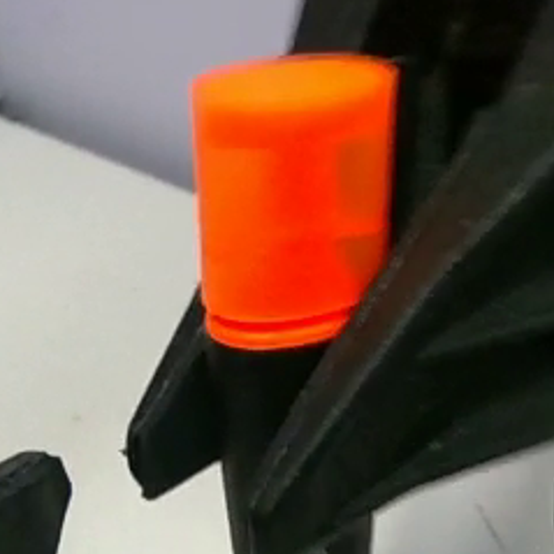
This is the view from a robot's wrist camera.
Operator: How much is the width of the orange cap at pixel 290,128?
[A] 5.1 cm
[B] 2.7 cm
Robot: B
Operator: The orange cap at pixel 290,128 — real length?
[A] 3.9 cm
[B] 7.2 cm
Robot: A
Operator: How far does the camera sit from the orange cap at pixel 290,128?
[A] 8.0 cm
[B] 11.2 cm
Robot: B
